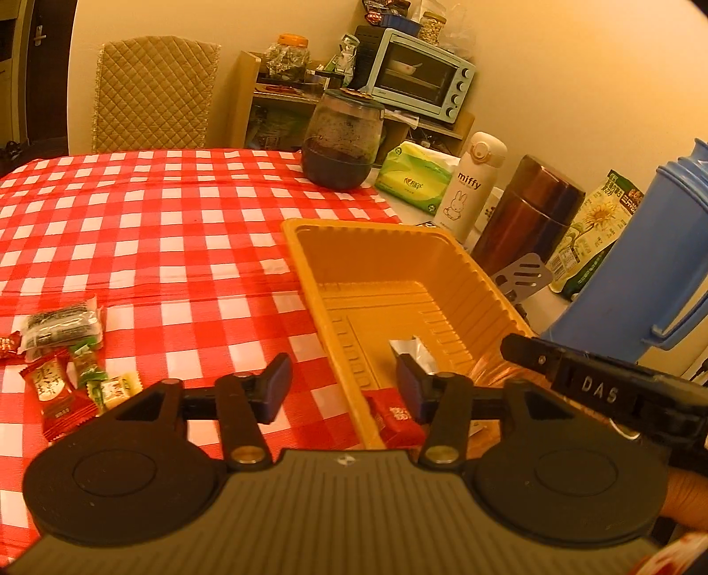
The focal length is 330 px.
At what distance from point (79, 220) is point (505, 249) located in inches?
22.83

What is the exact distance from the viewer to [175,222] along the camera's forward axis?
36.7 cm

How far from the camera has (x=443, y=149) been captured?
1.296 meters

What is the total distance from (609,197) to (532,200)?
0.927 feet

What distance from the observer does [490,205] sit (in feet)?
1.844

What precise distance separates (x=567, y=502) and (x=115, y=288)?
0.348 meters

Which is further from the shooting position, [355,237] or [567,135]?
[567,135]

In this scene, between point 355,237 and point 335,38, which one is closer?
point 355,237

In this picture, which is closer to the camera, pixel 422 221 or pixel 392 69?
pixel 422 221

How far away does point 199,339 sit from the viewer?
0.261m

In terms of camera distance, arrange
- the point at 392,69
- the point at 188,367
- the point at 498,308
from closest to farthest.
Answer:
the point at 188,367
the point at 498,308
the point at 392,69

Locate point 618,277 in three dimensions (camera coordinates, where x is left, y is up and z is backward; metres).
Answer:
(-0.305, 0.002, -0.274)

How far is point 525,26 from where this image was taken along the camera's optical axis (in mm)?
834

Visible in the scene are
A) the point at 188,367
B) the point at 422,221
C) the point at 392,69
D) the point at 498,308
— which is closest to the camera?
the point at 188,367

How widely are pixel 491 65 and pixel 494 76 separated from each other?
0.053m

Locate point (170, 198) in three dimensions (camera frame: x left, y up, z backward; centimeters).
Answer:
(23.8, 11.1, -39.7)

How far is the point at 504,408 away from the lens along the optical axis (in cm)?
8.2

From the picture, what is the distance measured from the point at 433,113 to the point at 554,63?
0.553 m

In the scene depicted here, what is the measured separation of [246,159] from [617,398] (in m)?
0.609

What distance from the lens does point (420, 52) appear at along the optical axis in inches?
39.59

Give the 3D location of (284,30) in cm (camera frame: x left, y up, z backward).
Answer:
(23.8, 98.4, -102.0)

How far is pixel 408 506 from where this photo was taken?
1.81 inches

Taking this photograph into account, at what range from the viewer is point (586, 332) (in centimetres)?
31.0
